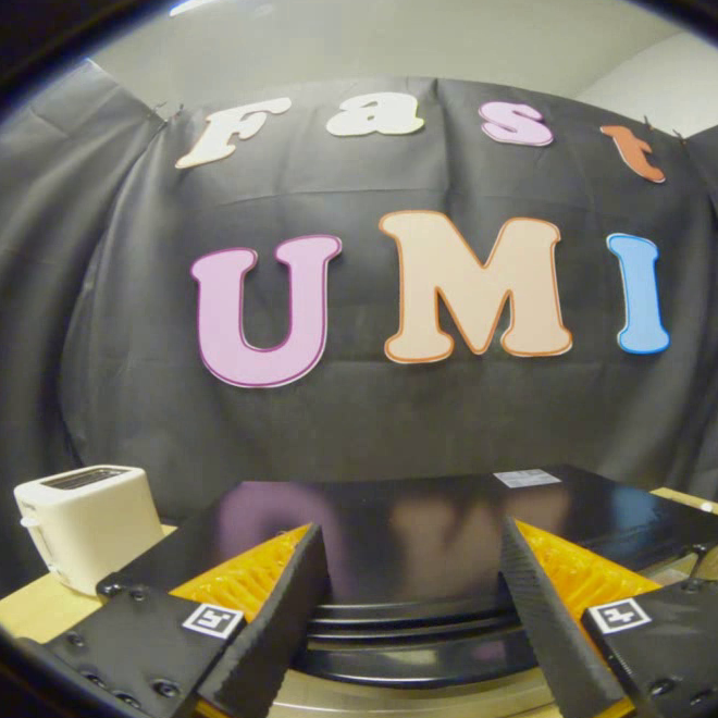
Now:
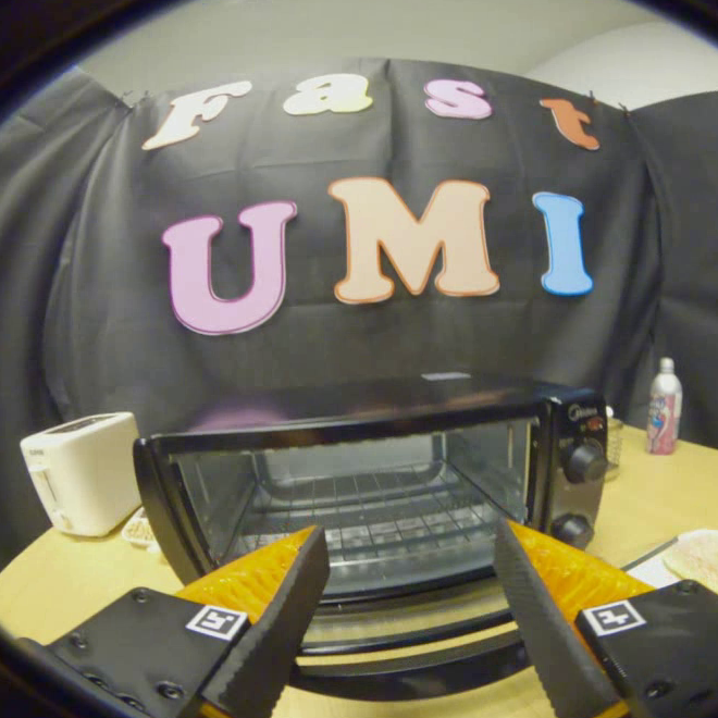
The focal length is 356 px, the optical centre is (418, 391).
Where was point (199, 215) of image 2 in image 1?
[232, 247]
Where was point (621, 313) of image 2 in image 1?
[696, 373]
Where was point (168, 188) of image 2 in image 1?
[200, 213]
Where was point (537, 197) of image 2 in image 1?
[611, 239]
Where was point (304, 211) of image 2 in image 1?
[349, 248]
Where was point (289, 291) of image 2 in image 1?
[331, 343]
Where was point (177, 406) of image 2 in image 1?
[201, 461]
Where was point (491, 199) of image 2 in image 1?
[562, 240]
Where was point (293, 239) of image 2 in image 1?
[336, 282]
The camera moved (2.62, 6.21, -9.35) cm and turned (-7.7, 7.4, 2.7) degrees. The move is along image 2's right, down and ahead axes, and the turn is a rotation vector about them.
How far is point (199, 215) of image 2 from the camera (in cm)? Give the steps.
In image 1: (232, 247)
Lens distortion: too large to triangulate
Depth by eye ≈ 55.2 cm
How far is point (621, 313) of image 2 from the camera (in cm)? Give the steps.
In image 1: (696, 373)
Lens distortion: too large to triangulate
Depth by eye ≈ 81.6 cm
